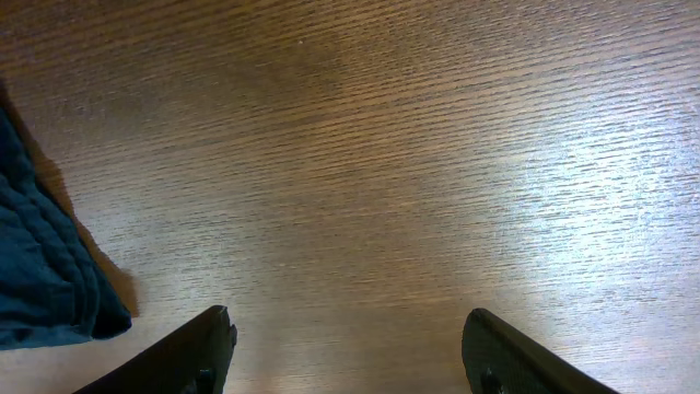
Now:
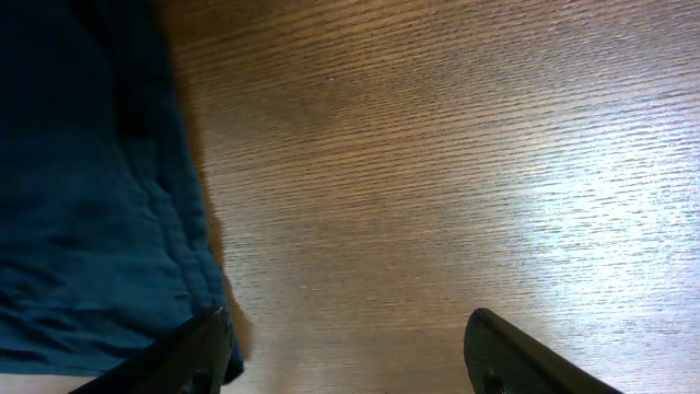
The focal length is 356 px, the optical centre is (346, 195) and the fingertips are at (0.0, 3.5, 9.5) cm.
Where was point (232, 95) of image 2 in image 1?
[196, 62]
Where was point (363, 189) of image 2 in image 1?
[338, 161]
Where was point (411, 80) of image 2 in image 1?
[384, 42]
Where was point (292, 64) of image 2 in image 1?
[258, 25]
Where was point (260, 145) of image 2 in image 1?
[229, 115]
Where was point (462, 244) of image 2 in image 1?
[441, 216]
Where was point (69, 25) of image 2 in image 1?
out of view
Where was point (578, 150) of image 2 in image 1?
[557, 114]
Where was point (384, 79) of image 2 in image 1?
[356, 41]
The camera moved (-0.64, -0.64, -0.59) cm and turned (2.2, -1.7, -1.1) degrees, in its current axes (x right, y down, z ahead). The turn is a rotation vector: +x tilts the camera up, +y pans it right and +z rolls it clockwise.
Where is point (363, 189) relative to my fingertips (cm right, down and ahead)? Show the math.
Same point in image 1: (338, 161)
Lens distortion: small
Without the rotation = (338, 161) rotated by (-2.2, 1.7, 1.1) degrees = (349, 175)
Parallax in x = 349 - 363 = -14 px
Pixels from centre = 349 - 346 = 3 px
Depth = (focal length * move right - pixels from centre * move ahead) / parallax = (356 * (-0.64) - 3 * (-0.59)) / (-14) = (-227.84 - (-1.77)) / (-14) = -226.07 / (-14) = 16.1 cm
Right of the camera = (x - centre x) * depth / focal length = (363 - 346) * 16.1 / 356 = 0.8 cm
Down from the camera = (y - centre y) * depth / focal length = (189 - 195) * 16.1 / 356 = -0.3 cm
Offset = (right, down, depth) - fingertips = (0.8, -0.3, 16.1) - (0.0, 3.5, 9.5) = (0.8, -3.8, 6.6) cm
If I closed now, would that point be between the fingertips? no
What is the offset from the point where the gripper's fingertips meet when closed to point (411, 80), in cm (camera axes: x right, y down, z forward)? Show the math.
Same point in image 1: (384, 42)
Lens distortion: small
Without the rotation = (384, 42) rotated by (-2.2, 1.7, 1.1) degrees = (397, 58)
Parallax in y = 58 - 80 = -22 px
Pixels from centre = 58 - 195 = -137 px
Depth = (focal length * move down - pixels from centre * move ahead) / parallax = (356 * (-0.64) - (-137) * (-0.59)) / (-22) = (-227.84 - 80.83) / (-22) = -308.67 / (-22) = 14.0 cm
Right of the camera = (x - centre x) * depth / focal length = (411 - 346) * 14.0 / 356 = 2.6 cm
Down from the camera = (y - centre y) * depth / focal length = (80 - 195) * 14.0 / 356 = -4.5 cm
Offset = (right, down, depth) - fingertips = (2.6, -4.5, 14.0) - (0.0, 3.5, 9.5) = (2.6, -8.0, 4.5) cm
If I closed now, would that point be between the fingertips? no
